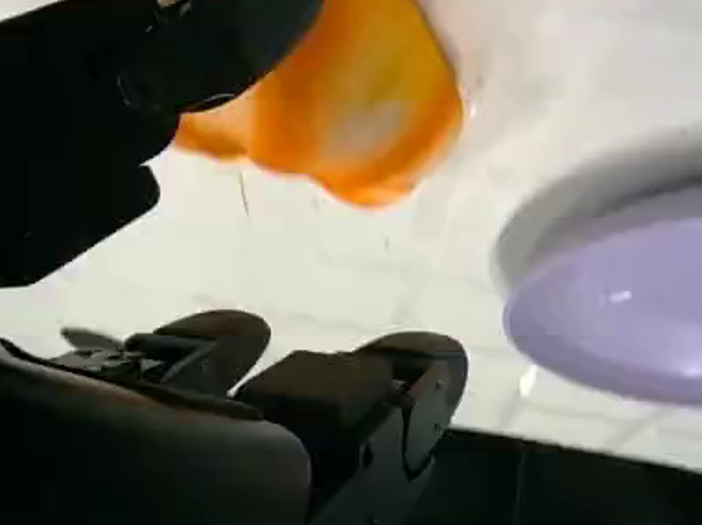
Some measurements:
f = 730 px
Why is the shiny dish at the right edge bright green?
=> It's actually light purple.
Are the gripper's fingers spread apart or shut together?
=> They look open.
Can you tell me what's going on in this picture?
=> Dark robotic gripper parts hover over a pale, tile-patterned surface with a blurry, soft-looking orange item near the top and a smooth, shiny lavender dish partly in view on the right.
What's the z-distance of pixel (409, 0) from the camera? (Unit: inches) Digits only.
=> 7.8
